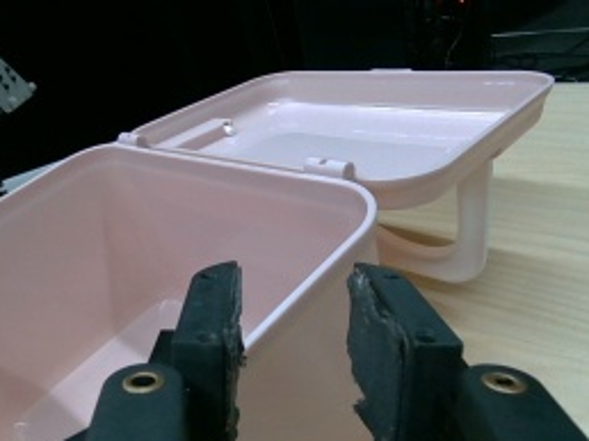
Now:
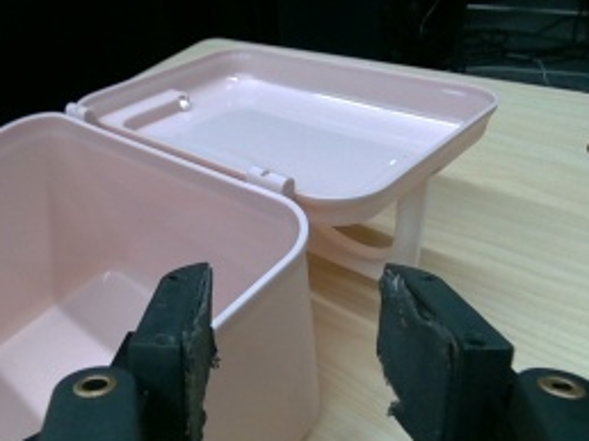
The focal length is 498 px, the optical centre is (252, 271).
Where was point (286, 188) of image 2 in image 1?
[346, 172]
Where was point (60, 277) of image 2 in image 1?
[119, 308]
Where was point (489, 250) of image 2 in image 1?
[560, 242]
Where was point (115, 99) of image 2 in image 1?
[162, 130]
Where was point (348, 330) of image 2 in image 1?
hidden
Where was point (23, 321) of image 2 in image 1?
[85, 353]
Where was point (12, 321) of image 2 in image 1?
[74, 353]
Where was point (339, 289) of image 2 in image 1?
hidden
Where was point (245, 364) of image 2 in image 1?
[323, 350]
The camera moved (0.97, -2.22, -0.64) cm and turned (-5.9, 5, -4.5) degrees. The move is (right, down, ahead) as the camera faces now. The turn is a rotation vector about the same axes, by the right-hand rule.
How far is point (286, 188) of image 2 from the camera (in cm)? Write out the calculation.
Match in image 1: (346, 172)
Lens distortion: small
Corrected for the turn = (346, 172) rotated by (5.9, -5, 4.5) degrees = (313, 125)
Disparity in y = 125 - 188 = -63 px
Pixels from centre = 125 - 271 = -146 px
Depth = (focal length * move down - pixels from centre * move ahead) / disparity = (498 * (-2.22) - (-146) * (-0.64)) / (-63) = (-1105.56 - 93.44) / (-63) = -1199 / (-63) = 19.0 cm
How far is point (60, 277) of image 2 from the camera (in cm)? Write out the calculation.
Match in image 1: (119, 308)
Lens distortion: small
Corrected for the turn = (119, 308) rotated by (5.9, -5, 4.5) degrees = (71, 244)
Disparity in y = 244 - 277 = -33 px
Pixels from centre = 244 - 271 = -27 px
Depth = (focal length * move down - pixels from centre * move ahead) / disparity = (498 * (-2.22) - (-27) * (-0.64)) / (-33) = (-1105.56 - 17.28) / (-33) = -1122.84 / (-33) = 34.0 cm
